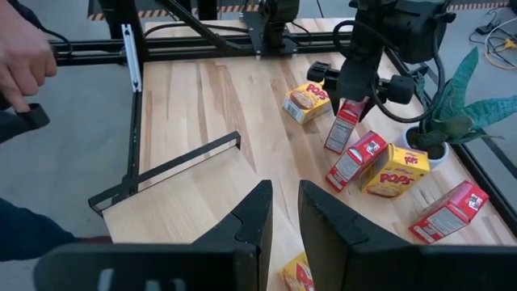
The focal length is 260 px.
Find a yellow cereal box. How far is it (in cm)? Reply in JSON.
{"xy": [399, 168], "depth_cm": 45.8}
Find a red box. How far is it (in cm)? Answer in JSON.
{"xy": [451, 212], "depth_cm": 41.3}
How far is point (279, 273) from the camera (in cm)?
30.2
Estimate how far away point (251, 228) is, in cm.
6.5
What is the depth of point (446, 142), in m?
0.540
